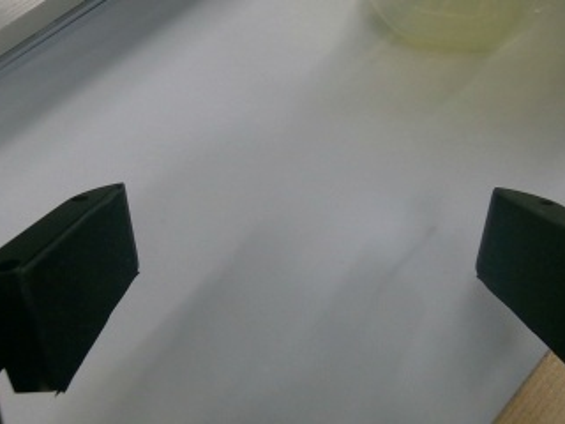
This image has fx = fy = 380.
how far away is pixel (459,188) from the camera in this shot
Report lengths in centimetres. 13.2 cm from the camera.
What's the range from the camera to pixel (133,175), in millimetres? Roughly 145 mm from the viewpoint.
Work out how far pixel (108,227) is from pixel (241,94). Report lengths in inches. approx 3.7 in
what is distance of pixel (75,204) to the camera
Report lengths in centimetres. 8.2 cm from the camera.
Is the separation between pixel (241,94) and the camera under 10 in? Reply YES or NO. YES
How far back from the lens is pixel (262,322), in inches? Somewhere near 4.6 in.
